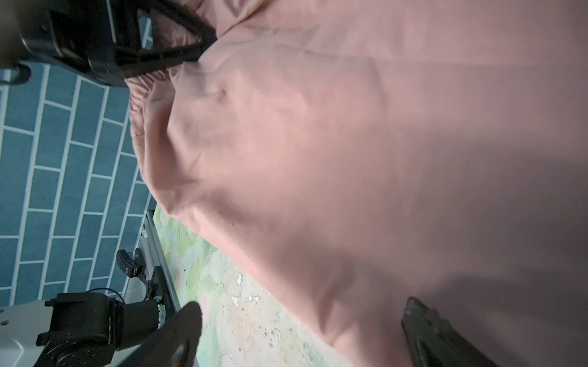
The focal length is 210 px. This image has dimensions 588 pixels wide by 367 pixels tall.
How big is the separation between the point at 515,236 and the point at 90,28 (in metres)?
0.267

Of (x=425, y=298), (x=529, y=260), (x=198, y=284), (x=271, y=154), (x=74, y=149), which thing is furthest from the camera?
(x=74, y=149)

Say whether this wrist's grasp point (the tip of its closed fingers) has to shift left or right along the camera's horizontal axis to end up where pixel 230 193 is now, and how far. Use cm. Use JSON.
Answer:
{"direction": "left", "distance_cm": 5.2}

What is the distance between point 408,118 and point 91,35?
210 millimetres

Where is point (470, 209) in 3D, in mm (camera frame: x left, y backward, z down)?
(-85, -102, 8)

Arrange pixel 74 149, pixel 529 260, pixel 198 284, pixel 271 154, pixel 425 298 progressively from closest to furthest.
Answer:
pixel 529 260
pixel 425 298
pixel 271 154
pixel 198 284
pixel 74 149

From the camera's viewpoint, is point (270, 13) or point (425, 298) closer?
point (425, 298)

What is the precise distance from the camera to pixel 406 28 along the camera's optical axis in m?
0.111

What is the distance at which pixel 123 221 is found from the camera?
0.541 metres

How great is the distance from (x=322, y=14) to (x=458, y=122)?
104 millimetres

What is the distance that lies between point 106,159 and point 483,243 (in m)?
0.654

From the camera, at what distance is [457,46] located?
0.105m

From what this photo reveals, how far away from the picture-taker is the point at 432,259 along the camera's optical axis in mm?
110

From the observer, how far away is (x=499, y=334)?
3.51 inches

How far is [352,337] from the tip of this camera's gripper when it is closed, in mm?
50

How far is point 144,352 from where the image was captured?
0.065 metres

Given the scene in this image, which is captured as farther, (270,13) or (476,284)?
(270,13)

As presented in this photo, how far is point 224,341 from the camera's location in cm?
24.6

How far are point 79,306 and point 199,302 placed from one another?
0.485 feet

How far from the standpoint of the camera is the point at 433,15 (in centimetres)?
10.8

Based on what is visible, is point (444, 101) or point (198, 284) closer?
point (444, 101)

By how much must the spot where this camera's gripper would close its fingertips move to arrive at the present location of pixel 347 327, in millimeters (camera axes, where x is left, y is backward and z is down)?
(-30, -28, 26)

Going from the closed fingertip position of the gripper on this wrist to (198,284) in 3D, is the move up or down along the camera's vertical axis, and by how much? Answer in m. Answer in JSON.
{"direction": "down", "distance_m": 0.081}

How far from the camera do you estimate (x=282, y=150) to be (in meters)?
0.143

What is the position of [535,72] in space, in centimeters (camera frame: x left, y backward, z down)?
(-10.8, -9.4, -5.1)

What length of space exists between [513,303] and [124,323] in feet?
1.414

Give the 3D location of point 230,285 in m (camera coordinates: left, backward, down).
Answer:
(0.084, -0.252, 0.109)
